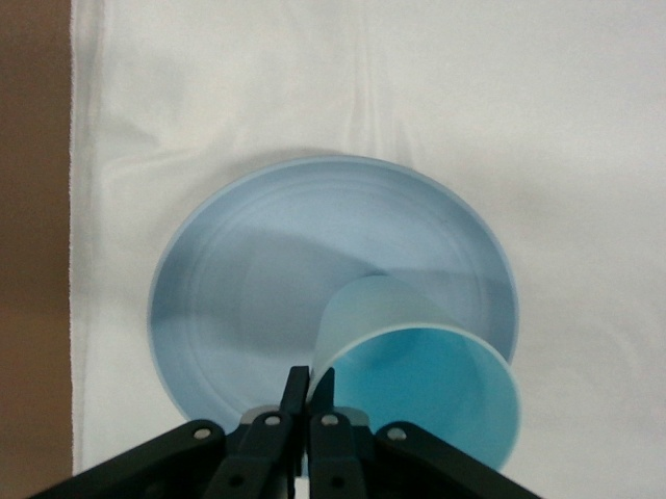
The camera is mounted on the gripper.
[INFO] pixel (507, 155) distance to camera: 210 mm
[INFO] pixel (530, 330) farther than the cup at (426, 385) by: 41 mm
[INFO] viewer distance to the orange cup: no orange cup in this image
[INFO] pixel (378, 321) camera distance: 149 mm
